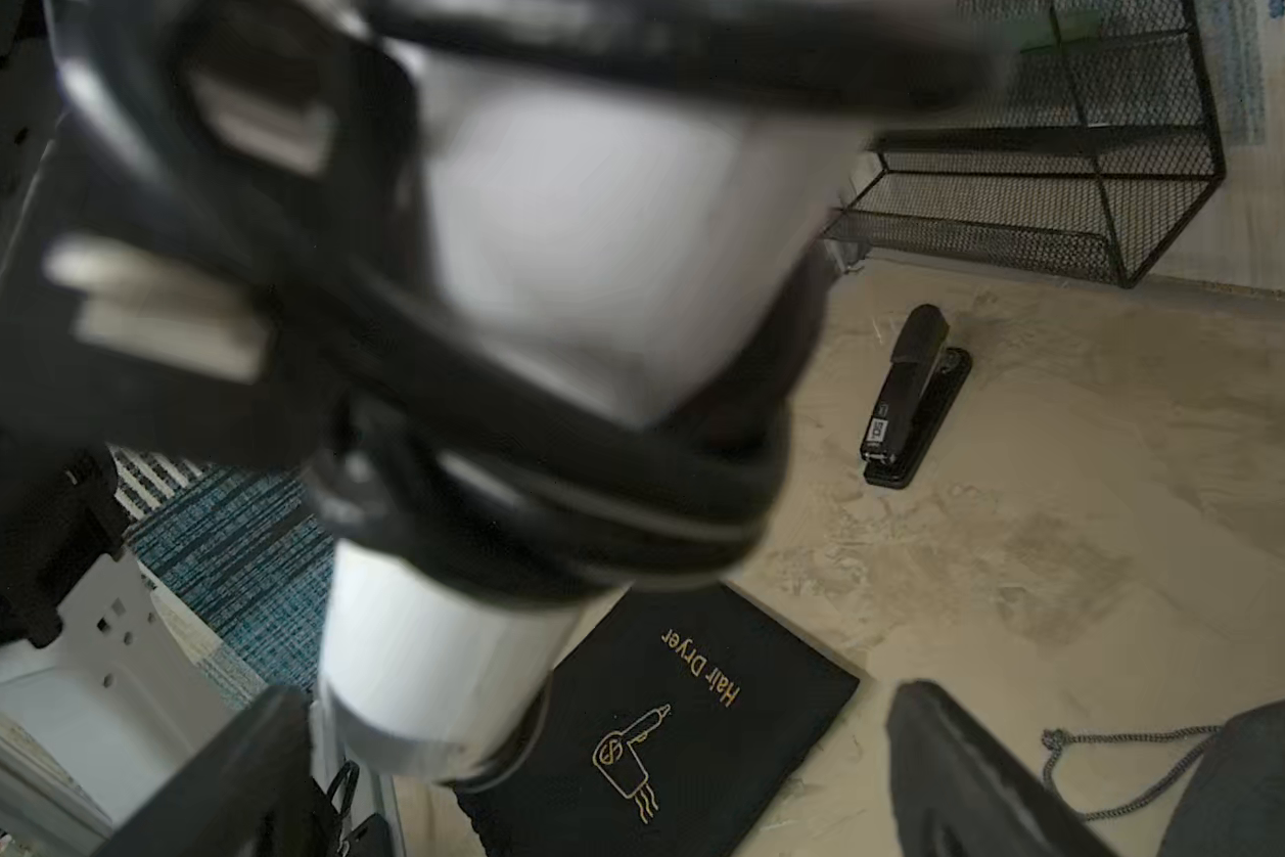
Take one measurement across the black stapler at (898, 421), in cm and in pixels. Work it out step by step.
Actual size: about 15.0 cm
Edge pixels: (869, 481), (948, 323)
Size in pixels = sqrt((948 - 869)^2 + (481 - 323)^2) = 177 px
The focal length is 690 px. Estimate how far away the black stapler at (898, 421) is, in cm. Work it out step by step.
Depth = focal length * actual size / size in pixels = 690 * 15.0 / 177 = 58.5 cm
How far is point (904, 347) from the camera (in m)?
0.597
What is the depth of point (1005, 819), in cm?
7.1
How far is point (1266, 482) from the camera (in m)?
0.421
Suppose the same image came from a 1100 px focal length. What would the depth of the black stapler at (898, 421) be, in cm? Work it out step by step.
Depth = focal length * actual size / size in pixels = 1100 * 15.0 / 177 = 93.2 cm
